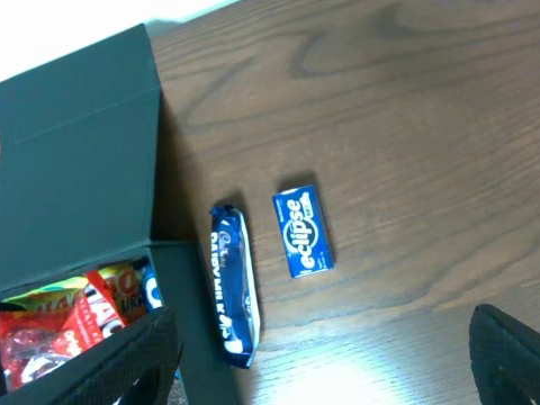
[request] The length of the blue packet at (235,293) is what? Answer in millimetres. Use a full sentence.
[reply] Physically, the blue packet at (235,293) is about 145 millimetres in length.
[request] the blue packet at (235,293), width
Answer in millimetres. Use a full sentence.
[reply] To fit around the blue packet at (235,293), the fingers should spread 36 millimetres.
